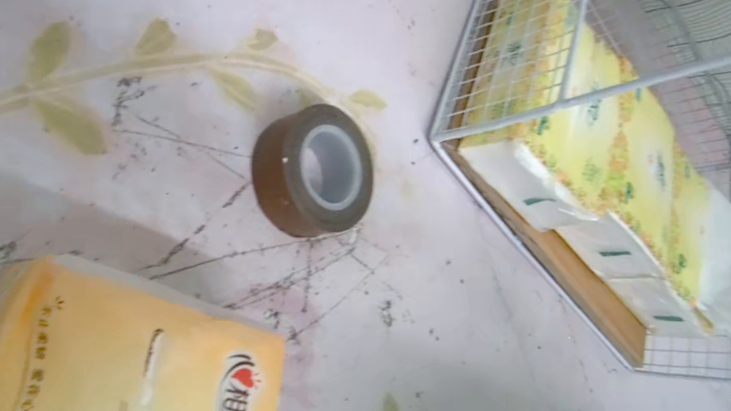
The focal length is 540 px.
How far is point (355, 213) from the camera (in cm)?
25.5
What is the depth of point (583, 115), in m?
0.339
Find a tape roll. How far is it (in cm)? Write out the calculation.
Position in the image: (313, 168)
Edges: (296, 113), (329, 232)
Size in the image = √((329 - 296)² + (232 - 113)²) = 123 px
Real size ≈ 5.3 cm
Depth = focal length × real size / size in the image = 540 × 5.3 / 123 = 23.3 cm
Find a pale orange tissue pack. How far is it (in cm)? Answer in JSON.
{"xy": [118, 380], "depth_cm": 15.9}
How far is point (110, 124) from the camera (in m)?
0.215
